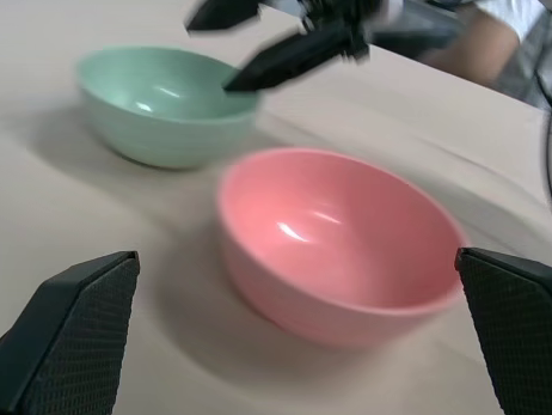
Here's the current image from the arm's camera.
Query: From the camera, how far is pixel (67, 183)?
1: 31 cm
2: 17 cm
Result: 1: 31 cm
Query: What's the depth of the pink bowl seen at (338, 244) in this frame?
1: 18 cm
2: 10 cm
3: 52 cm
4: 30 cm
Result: 4: 30 cm
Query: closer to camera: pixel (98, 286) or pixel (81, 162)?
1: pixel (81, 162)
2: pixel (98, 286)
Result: 2: pixel (98, 286)
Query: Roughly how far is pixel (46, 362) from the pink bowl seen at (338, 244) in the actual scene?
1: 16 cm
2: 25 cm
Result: 2: 25 cm
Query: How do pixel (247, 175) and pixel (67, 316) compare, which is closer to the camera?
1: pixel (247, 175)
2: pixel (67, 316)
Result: 2: pixel (67, 316)
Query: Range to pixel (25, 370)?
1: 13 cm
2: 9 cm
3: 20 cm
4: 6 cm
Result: 4: 6 cm
